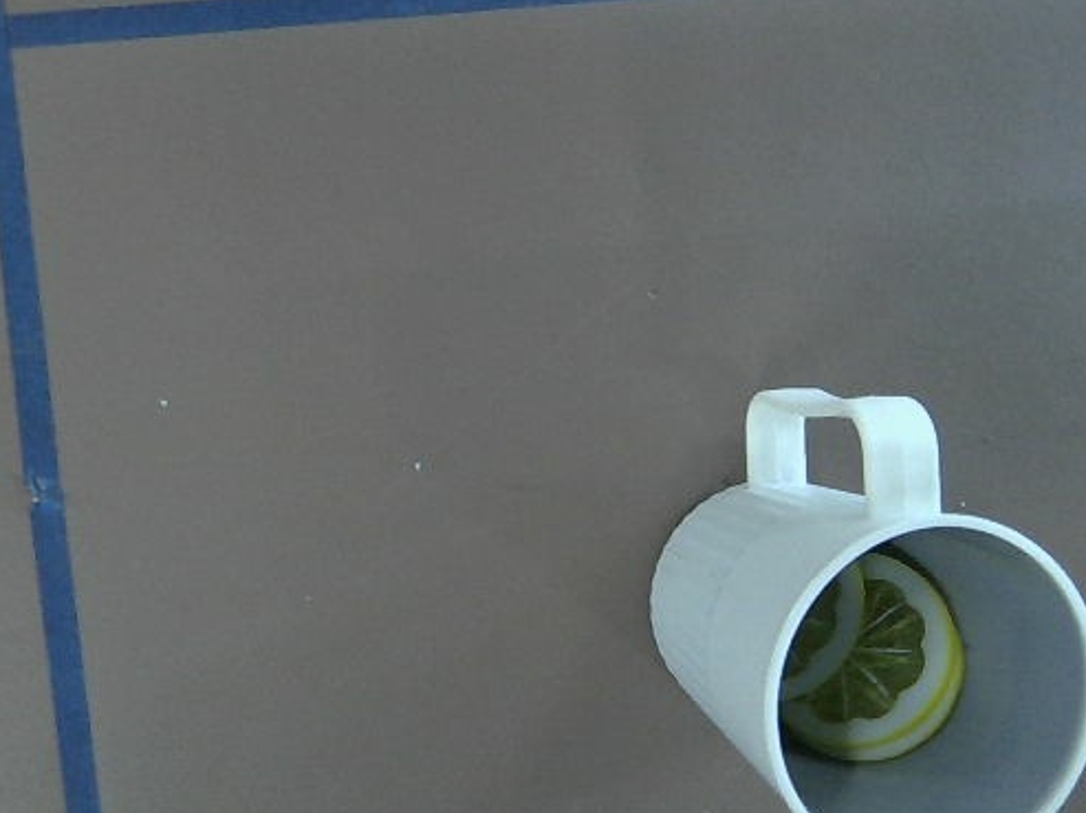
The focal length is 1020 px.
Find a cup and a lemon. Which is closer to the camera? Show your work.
Cup: pixel (941, 811), depth ≈ 25.3 cm
Lemon: pixel (891, 692), depth ≈ 28.1 cm
Depths: 25.3 < 28.1
Closer to the camera: cup
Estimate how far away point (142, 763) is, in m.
0.304
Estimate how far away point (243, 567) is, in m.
0.305
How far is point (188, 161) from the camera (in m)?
0.299
